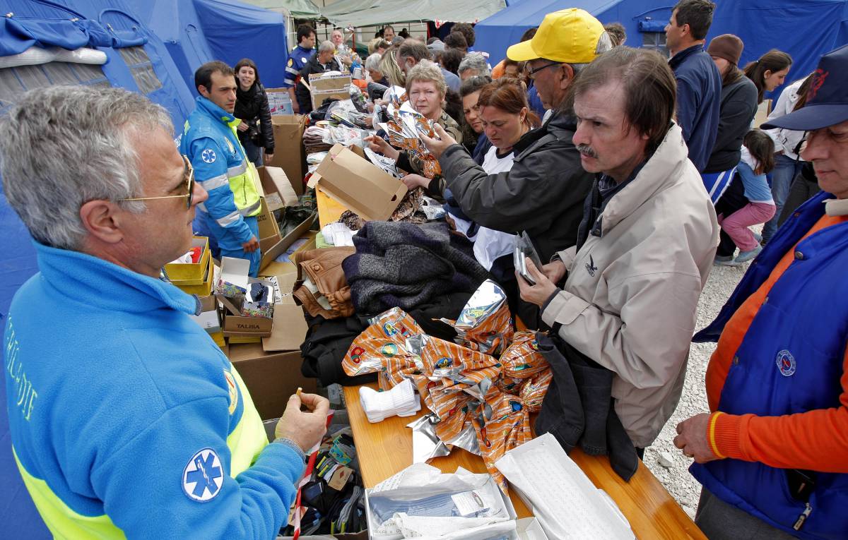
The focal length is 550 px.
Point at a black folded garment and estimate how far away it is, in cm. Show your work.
Pixel: (408, 265)
Edge pixels: (345, 272), (475, 260)
Size in the image = sqrt((475 - 345)**2 + (272 - 260)**2) = 131 px
Real size ~ 37.7 cm
Distance from the camera = focal length * real size / size in the image = 550 * 37.7 / 131 = 158.3 cm
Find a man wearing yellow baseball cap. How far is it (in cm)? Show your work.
Pixel: (537, 152)
Edge pixels: (521, 319), (569, 9)
Size in the image = sqrt((569 - 521)**2 + (319 - 9)**2) = 314 px
Real size ~ 84.4 cm
Distance from the camera = focal length * real size / size in the image = 550 * 84.4 / 314 = 147.8 cm
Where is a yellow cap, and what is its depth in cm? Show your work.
Pixel: (561, 38)
Edge pixels: (506, 54), (603, 27)
Size in the image = sqrt((603 - 506)**2 + (54 - 27)**2) = 101 px
Real size ~ 27.9 cm
Distance from the camera = focal length * real size / size in the image = 550 * 27.9 / 101 = 151.9 cm
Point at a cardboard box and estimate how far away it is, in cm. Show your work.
Pixel: (357, 184)
Edge pixels: (321, 164), (397, 205)
Size in the image = sqrt((397 - 321)**2 + (205 - 164)**2) = 86 px
Real size ~ 36.7 cm
Distance from the camera = focal length * real size / size in the image = 550 * 36.7 / 86 = 234.7 cm
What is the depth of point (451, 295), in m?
1.573
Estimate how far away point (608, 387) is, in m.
1.117
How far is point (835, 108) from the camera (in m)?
0.917
